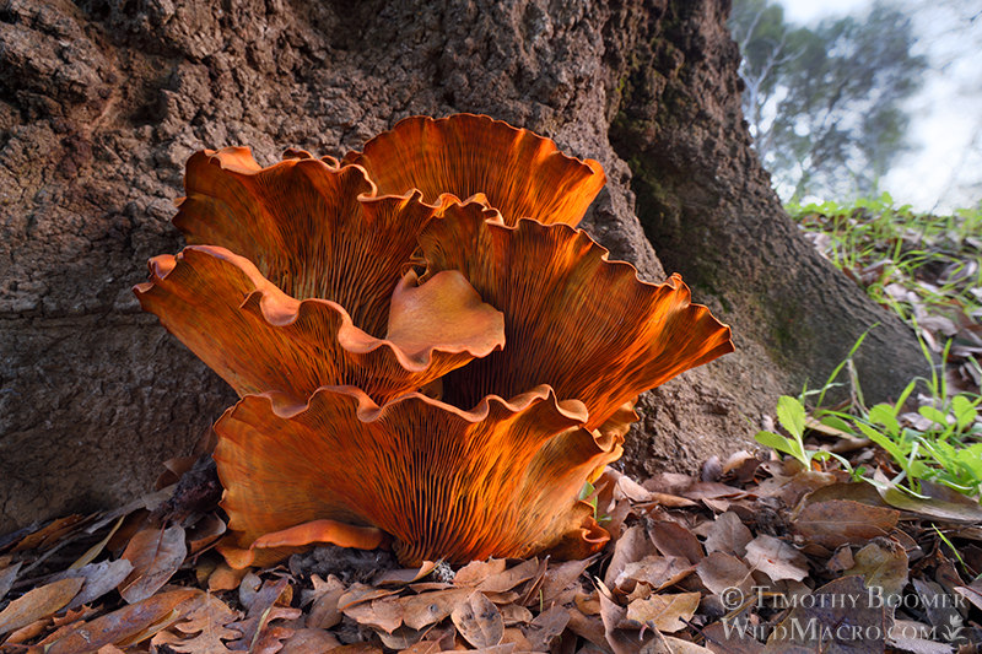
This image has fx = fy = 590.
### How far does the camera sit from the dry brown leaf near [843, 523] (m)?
about 0.284 meters

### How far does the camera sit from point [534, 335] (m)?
about 0.268 meters

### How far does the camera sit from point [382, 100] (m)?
about 0.394 meters

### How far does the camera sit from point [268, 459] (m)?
about 0.264 meters

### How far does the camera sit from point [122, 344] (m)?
about 0.327 meters

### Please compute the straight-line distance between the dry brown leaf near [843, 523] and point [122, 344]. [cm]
about 38.9 centimeters

